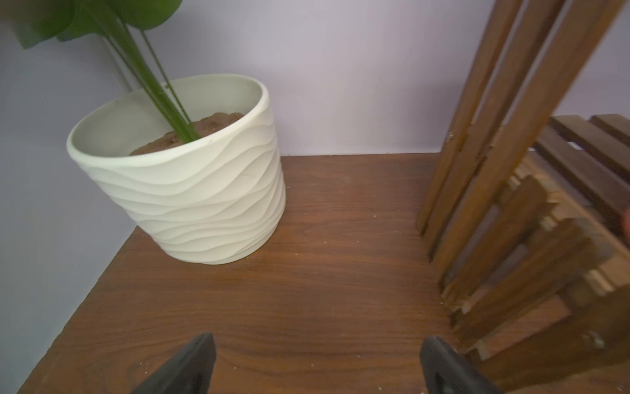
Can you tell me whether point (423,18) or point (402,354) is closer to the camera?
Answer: point (402,354)
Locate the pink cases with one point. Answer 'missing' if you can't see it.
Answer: missing
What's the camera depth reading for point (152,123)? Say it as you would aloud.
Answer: thirty centimetres
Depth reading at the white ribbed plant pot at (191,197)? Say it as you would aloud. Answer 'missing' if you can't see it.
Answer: twenty-two centimetres
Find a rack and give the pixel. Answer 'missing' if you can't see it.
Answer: (512,218)
